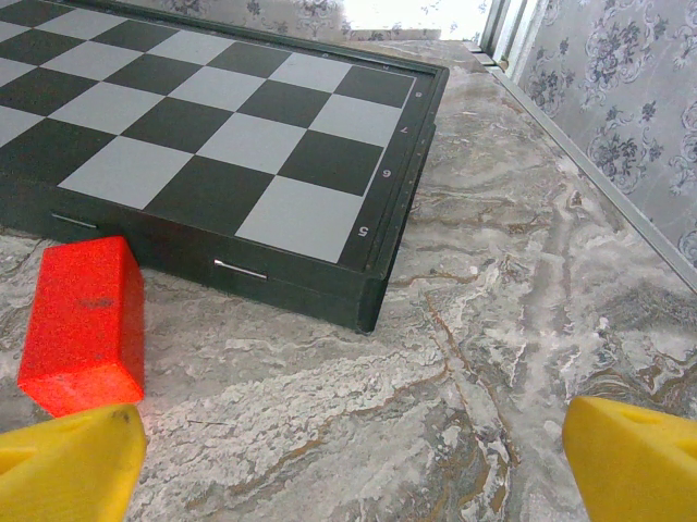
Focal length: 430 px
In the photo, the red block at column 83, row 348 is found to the left of the gripper.
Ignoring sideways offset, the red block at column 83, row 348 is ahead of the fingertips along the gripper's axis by 4 cm.
